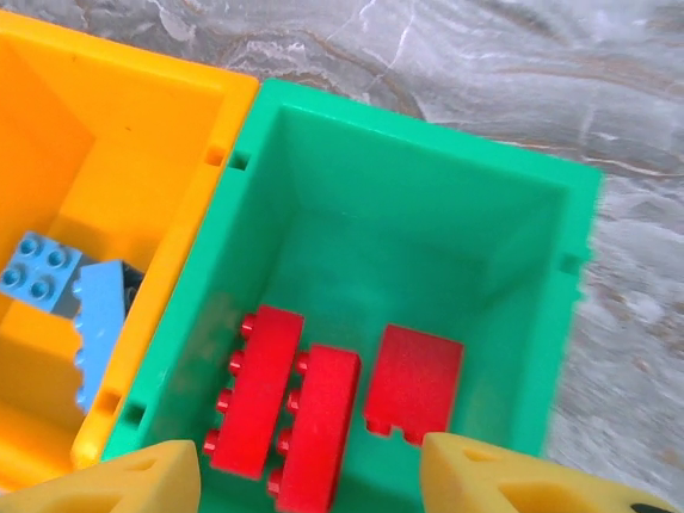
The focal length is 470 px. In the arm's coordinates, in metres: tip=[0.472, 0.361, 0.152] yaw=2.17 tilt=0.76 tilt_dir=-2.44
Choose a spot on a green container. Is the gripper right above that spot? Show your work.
Green container: pixel (396, 223)
Spot straight below the gripper: (329, 446)
Error right in the picture ≈ 0.033 m
Error up in the picture ≈ 0.094 m
Picture right, in the arm's axes = (cos(yaw), sin(yaw)) = (cos(2.17), sin(2.17)) = (-0.564, 0.826)
Picture up, in the arm's axes = (-sin(yaw), cos(yaw)) = (-0.826, -0.564)
Move = error right × picture right + error up × picture up = 0.033 × (-0.564, 0.826) + 0.094 × (-0.826, -0.564) = (-0.096, -0.026) m
Target = tip + move = (0.472, 0.361) + (-0.096, -0.026) = (0.376, 0.335) m
Distance to move = √((-0.096)² + (-0.026)²) = 0.099 m
Lined up (within 0.02 m)? 0.099 ≥ 0.02, so no
